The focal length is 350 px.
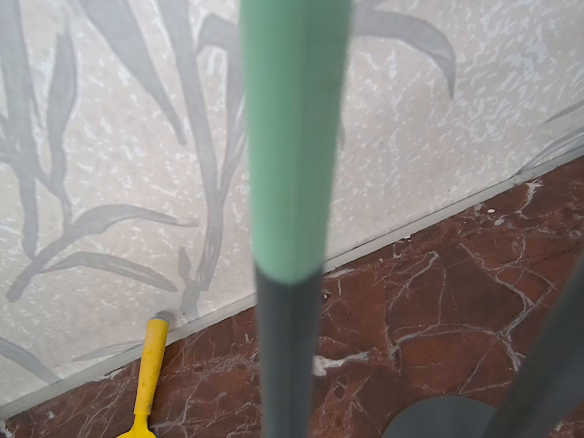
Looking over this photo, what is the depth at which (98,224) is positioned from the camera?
0.344 meters

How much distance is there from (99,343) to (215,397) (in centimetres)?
18.5

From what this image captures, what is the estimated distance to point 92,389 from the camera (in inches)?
15.78

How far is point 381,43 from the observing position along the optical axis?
339mm

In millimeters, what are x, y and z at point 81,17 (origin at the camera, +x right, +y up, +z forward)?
(-150, 131, 257)

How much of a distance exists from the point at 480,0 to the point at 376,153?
153mm

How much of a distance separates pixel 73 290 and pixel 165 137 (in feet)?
0.653

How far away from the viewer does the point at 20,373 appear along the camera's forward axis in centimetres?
41.6

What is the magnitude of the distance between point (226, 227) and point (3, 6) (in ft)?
0.788

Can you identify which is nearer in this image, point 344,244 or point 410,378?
point 410,378

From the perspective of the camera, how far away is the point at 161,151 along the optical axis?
0.327 m

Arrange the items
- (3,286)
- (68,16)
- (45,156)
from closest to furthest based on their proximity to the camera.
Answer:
1. (68,16)
2. (45,156)
3. (3,286)

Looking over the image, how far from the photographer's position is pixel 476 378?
0.311 m

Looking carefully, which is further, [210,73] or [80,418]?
[80,418]

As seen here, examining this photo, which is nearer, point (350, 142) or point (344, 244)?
point (350, 142)

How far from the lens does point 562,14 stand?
0.379 meters

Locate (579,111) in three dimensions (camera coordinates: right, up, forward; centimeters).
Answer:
(35.5, 12.1, 46.0)

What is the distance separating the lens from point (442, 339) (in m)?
0.344

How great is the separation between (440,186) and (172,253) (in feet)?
1.126

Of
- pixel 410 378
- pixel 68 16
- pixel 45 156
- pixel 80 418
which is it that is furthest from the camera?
pixel 80 418

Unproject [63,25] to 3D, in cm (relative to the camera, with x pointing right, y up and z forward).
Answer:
(-16.2, 12.6, 25.5)

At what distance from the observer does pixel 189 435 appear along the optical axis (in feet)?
1.100

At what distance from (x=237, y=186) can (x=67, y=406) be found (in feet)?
1.061
